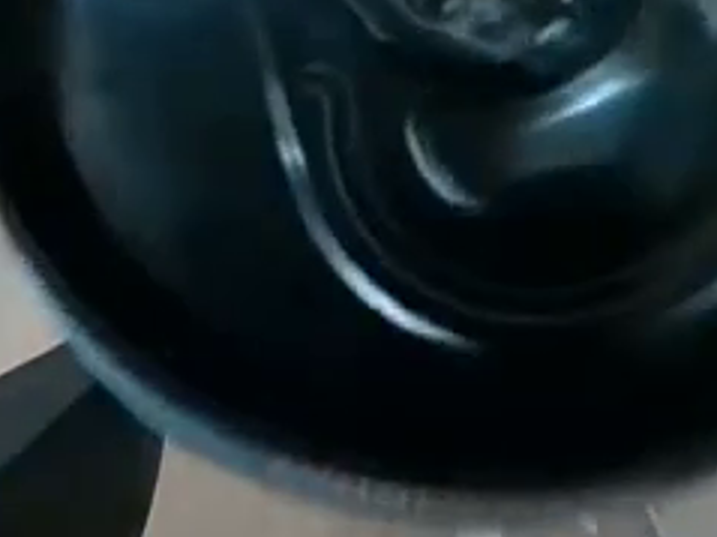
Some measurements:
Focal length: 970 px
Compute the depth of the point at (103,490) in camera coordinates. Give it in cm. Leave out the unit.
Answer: 9
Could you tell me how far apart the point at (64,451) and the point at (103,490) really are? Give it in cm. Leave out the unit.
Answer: 1
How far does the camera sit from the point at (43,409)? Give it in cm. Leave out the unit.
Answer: 8
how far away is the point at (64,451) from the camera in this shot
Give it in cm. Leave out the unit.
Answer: 8
